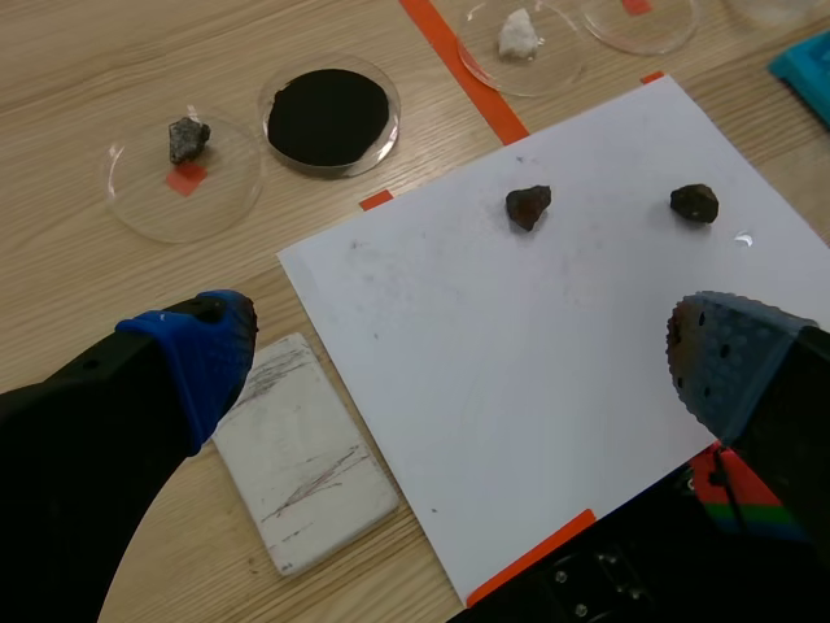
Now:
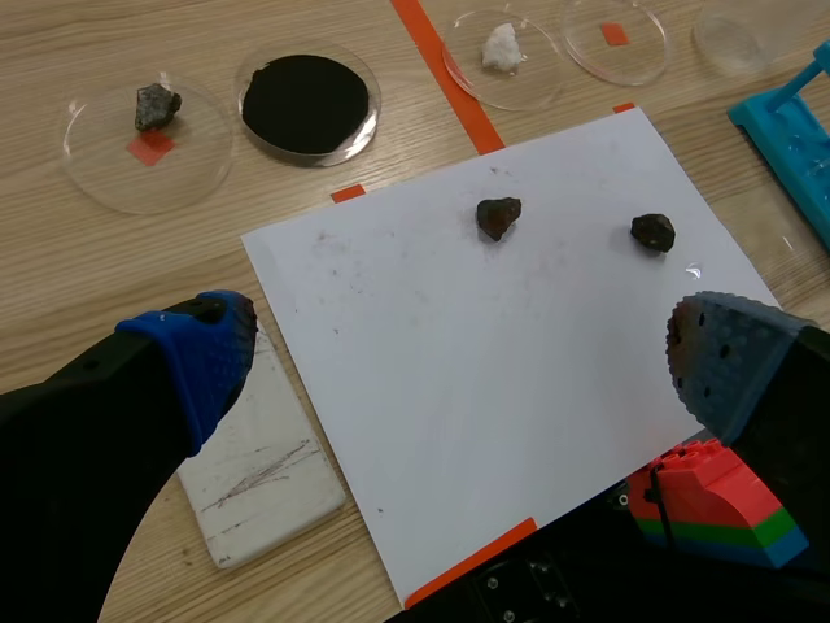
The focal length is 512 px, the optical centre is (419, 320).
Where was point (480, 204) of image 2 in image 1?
[509, 195]
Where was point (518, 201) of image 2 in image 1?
[547, 188]
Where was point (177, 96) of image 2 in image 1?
[205, 127]
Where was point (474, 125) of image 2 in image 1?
[495, 116]
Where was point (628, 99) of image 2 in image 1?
[656, 68]
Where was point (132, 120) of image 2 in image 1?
[167, 154]
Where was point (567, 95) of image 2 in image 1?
[590, 73]
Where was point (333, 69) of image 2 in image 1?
[351, 80]
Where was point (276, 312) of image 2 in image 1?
[317, 324]
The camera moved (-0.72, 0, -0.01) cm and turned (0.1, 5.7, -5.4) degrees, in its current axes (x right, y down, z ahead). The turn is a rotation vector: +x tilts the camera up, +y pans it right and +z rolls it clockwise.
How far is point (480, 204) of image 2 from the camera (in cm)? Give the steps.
Same point in image 1: (509, 195)
Lens distortion: small
Without the rotation = (509, 195) rotated by (-0.1, -5.7, 5.4) degrees = (468, 204)
Shift in x = 468 - 480 = -12 px
Pixels from centre = 468 - 419 = 49 px
Depth = (focal length * move right - pixels from centre * move ahead) / shift = (512 * (-0.72) - 49 * (-0.01)) / (-12) = (-368.64 - (-0.49)) / (-12) = -368.15 / (-12) = 30.7 cm
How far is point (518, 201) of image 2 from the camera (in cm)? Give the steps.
Same point in image 1: (547, 188)
Lens distortion: small
Without the rotation = (547, 188) rotated by (-0.1, -5.7, 5.4) degrees = (506, 202)
Shift in x = 506 - 518 = -12 px
Pixels from centre = 506 - 419 = 87 px
Depth = (focal length * move right - pixels from centre * move ahead) / shift = (512 * (-0.72) - 87 * (-0.01)) / (-12) = (-368.64 - (-0.87)) / (-12) = -367.77 / (-12) = 30.6 cm
